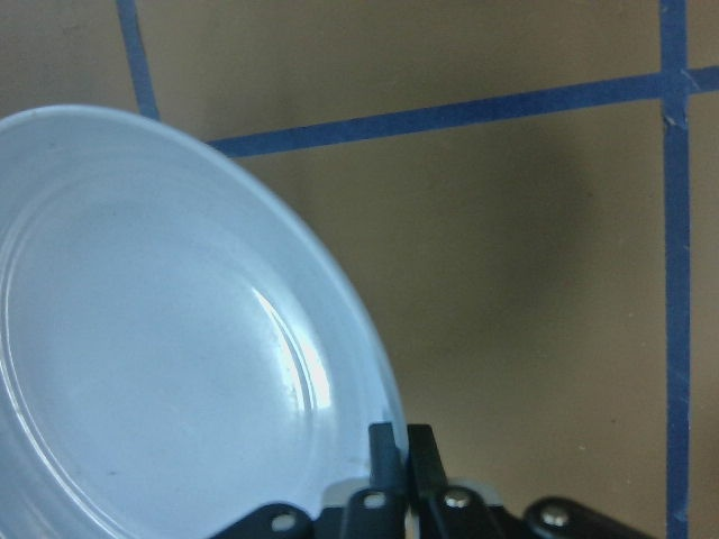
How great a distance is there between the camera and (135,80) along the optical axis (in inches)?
10.12

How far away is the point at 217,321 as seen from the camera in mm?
187

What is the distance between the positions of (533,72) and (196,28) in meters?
0.16

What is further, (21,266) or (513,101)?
(513,101)

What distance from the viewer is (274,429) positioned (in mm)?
190

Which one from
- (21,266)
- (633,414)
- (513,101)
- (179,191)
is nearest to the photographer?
(179,191)

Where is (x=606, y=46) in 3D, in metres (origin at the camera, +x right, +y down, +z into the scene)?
(0.100, -0.092, 0.216)

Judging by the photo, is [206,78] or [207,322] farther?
[206,78]

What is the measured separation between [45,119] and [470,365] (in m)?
0.20

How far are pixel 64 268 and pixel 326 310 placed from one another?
0.336ft

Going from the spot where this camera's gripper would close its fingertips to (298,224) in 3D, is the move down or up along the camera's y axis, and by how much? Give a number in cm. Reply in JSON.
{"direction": "up", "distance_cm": 7.5}

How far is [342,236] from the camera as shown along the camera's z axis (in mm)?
254

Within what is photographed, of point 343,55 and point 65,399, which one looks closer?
point 65,399

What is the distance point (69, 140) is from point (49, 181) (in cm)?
1.8

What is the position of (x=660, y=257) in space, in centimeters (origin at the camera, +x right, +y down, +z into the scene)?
(13.0, -0.4, 23.0)

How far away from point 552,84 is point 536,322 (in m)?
0.11

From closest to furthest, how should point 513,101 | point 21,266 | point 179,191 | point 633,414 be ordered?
point 179,191, point 21,266, point 513,101, point 633,414

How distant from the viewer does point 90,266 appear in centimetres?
19.2

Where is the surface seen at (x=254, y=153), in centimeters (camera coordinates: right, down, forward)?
(-5.5, -5.5, 25.4)

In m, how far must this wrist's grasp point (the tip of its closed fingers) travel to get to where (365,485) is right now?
0.03

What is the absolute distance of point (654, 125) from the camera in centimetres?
21.9

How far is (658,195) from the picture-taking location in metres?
0.23

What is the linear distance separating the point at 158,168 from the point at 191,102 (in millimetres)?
100

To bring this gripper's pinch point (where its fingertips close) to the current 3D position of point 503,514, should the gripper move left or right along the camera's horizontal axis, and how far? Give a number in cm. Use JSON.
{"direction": "right", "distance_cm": 2.0}

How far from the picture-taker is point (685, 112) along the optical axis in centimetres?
21.6

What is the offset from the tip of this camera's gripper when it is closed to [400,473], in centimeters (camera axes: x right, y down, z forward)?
(-0.2, -0.9, -3.1)

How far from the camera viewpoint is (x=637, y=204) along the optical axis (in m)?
0.23
